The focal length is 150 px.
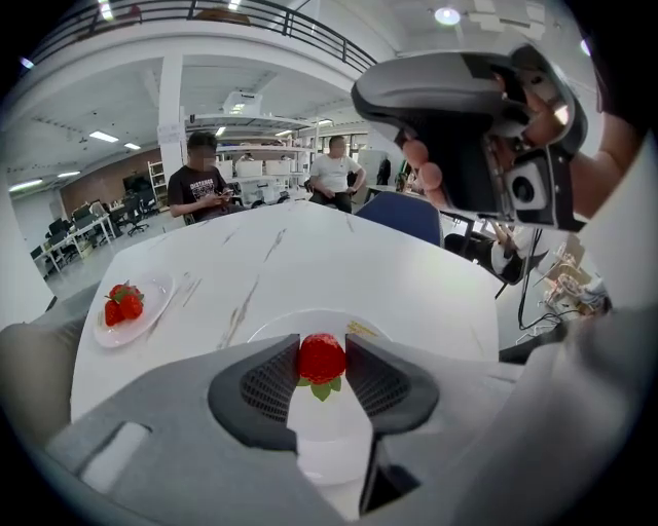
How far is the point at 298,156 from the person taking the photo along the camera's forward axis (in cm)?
241.9

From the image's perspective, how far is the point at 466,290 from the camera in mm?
216

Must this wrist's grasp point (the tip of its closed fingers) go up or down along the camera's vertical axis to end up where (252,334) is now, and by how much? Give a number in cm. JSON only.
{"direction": "down", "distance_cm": 2.5}

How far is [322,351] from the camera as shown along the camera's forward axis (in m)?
0.095

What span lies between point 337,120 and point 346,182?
395.8 centimetres

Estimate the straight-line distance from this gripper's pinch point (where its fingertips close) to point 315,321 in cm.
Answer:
5.6

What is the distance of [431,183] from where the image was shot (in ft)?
0.277

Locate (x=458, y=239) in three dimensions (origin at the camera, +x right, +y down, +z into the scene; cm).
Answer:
(116.8, -18.3, 112.4)

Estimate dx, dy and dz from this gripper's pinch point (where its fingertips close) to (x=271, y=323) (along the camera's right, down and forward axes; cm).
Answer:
(-6.5, 1.2, 4.1)

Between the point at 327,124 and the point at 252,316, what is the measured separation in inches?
237.74

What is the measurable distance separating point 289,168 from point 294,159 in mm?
479

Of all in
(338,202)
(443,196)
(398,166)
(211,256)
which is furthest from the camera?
(398,166)

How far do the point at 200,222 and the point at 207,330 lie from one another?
410mm

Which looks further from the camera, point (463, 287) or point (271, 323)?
point (463, 287)

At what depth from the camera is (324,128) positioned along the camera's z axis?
14.775 ft

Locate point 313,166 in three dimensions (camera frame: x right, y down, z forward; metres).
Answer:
(-0.157, -1.140, 1.714)

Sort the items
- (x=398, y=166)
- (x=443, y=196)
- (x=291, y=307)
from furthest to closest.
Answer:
(x=398, y=166)
(x=291, y=307)
(x=443, y=196)

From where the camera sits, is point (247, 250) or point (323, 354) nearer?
point (323, 354)

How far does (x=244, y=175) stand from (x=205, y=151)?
1164mm

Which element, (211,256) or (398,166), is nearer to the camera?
(211,256)

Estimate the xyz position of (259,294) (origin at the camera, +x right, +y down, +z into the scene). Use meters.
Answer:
(-0.088, 0.045, 0.194)

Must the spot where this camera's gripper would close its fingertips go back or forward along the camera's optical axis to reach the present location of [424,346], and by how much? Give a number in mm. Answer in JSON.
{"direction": "forward", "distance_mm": 30}

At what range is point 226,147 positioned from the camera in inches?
57.10

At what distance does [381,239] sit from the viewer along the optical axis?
1.161 ft

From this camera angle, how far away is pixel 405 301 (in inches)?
7.76

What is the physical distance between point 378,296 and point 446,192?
15.3cm

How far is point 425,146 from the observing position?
7.5 cm
